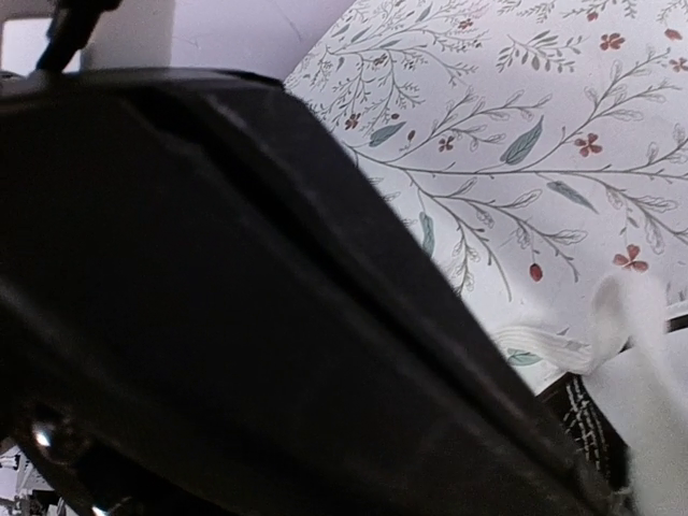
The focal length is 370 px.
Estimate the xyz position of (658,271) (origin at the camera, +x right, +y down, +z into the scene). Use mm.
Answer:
(119, 6, 104)

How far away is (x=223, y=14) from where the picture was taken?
0.44 metres

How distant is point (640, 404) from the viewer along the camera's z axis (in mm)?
68

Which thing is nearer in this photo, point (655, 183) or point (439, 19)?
point (655, 183)

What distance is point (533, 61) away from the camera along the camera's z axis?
0.18 metres

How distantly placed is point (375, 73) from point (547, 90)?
0.570 ft

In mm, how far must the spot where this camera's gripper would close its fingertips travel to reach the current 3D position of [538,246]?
114

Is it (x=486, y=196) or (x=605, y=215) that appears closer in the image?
(x=605, y=215)

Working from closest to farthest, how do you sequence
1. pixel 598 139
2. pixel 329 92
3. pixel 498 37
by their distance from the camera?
pixel 598 139
pixel 498 37
pixel 329 92

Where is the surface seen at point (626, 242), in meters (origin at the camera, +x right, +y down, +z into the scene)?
(0.113, -0.005, 0.118)

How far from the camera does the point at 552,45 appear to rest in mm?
177

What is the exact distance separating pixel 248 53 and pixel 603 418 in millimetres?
585

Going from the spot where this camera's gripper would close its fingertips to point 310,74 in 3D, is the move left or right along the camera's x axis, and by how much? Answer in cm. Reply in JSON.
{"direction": "left", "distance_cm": 4.5}

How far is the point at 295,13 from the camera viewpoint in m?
0.48

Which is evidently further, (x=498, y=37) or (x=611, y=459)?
(x=498, y=37)

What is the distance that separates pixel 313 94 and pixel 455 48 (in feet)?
0.59

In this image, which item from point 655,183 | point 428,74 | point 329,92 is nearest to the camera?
point 655,183

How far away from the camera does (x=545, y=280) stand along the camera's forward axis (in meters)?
0.14

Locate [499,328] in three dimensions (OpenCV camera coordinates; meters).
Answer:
(0.065, 0.031, 0.145)

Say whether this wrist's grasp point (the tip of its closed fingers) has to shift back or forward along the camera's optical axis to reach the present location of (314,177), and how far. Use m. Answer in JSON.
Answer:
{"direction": "back", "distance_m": 0.059}

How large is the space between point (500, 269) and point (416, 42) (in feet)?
0.75

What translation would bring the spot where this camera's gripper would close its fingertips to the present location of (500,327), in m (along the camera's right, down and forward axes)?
(0.064, -0.022, 0.051)

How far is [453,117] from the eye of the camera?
213 mm

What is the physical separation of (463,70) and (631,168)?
14.1cm

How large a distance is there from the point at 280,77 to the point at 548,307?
1.752ft

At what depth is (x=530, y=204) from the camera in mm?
156

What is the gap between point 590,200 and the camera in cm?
13.5
